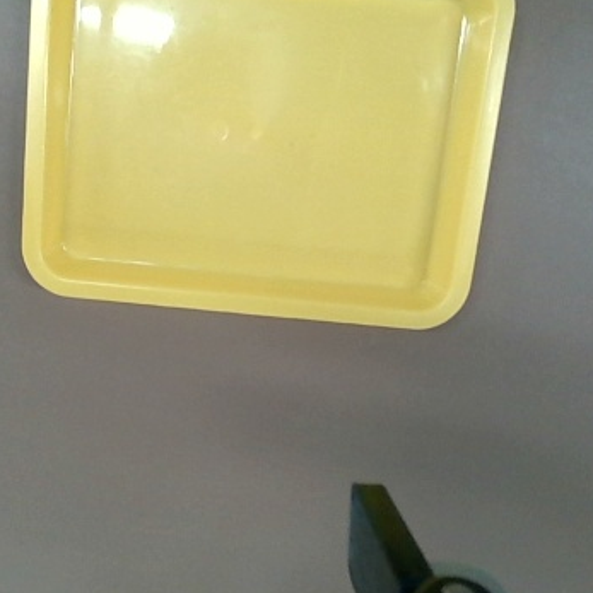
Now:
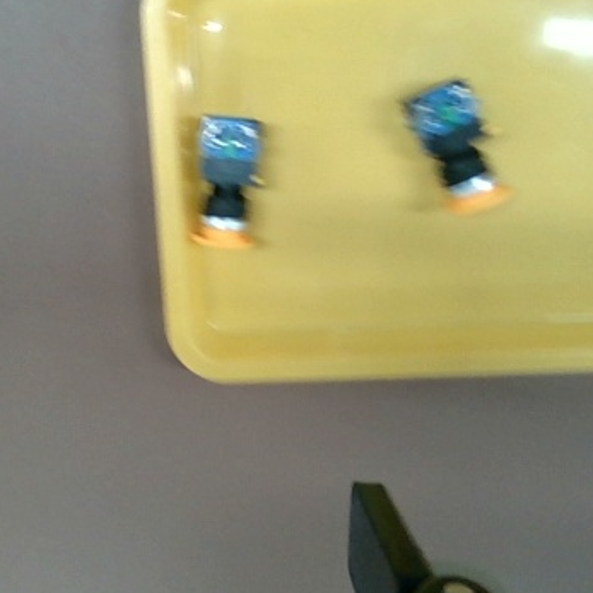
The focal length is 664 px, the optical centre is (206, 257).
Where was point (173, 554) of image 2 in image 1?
[8, 458]
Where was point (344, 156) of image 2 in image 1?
[192, 119]
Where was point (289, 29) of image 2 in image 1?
[157, 6]
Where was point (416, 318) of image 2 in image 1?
[239, 268]
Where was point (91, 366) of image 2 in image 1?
out of view
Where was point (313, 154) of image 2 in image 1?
[166, 114]
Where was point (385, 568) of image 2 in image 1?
on the gripper
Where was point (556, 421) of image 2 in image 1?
[349, 374]
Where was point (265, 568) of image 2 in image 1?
[88, 481]
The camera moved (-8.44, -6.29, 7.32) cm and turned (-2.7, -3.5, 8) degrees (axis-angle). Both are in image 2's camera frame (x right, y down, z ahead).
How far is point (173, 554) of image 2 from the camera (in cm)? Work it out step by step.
In image 1: (8, 458)
Lens distortion: small
With the camera's turn undone = (8, 458) rotated by (2.7, 3.5, -8) degrees = (80, 444)
Shift in y = 444 - 554 = -110 px
Pixels from centre = 444 - 257 = 187 px
Depth = (focal length · move down - pixels from centre · move ahead) / shift = (664 · (-6.29) - 187 · 7.32) / (-110) = (-4176.56 - 1368.84) / (-110) = -5545.4 / (-110) = 50.4 cm
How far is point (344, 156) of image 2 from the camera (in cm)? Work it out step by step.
In image 1: (192, 119)
Lens distortion: small
With the camera's turn undone = (192, 119) rotated by (2.7, 3.5, -8) degrees = (211, 87)
Shift in x = 211 - 344 = -133 px
Pixels from centre = 211 - 206 = 5 px
Depth = (focal length · move right - pixels from centre · move ahead) / shift = (664 · (-8.44) - 5 · 7.32) / (-133) = (-5604.16 - 36.6) / (-133) = -5640.76 / (-133) = 42.4 cm
